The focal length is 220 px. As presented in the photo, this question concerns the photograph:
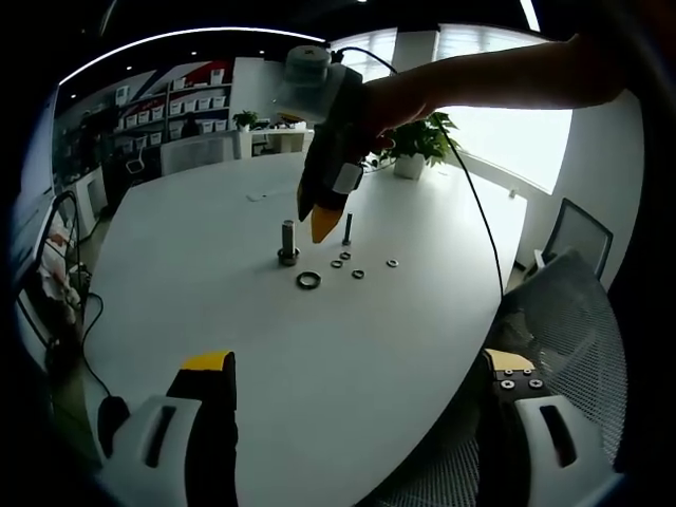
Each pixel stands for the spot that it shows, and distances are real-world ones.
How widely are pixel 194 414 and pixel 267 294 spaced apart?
18.5cm

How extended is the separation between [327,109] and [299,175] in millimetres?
650

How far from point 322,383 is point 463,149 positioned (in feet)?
9.32

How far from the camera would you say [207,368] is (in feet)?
0.26

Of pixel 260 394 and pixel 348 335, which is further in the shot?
pixel 348 335

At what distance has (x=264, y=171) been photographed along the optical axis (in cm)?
79.0

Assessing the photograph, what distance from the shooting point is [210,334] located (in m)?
0.21

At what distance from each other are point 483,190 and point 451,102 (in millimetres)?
1239

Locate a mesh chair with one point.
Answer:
(570,316)

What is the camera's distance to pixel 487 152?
202.7 centimetres

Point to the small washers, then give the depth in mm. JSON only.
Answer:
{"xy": [359, 274], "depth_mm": 349}

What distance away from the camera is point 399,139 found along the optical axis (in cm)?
84.6

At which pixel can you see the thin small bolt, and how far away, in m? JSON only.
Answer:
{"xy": [348, 229], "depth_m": 0.403}

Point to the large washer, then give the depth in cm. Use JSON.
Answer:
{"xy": [308, 280], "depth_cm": 32.0}

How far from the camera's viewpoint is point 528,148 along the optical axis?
5.338ft

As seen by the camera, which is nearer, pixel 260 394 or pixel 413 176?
pixel 260 394

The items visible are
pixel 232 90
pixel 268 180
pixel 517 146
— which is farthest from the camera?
pixel 232 90

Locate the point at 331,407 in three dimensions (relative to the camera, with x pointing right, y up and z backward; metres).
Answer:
(-0.019, -0.140, -0.177)

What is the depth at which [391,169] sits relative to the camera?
108.8cm

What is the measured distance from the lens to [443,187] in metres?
0.96

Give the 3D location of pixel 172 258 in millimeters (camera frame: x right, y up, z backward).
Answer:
(-316, 0, -306)
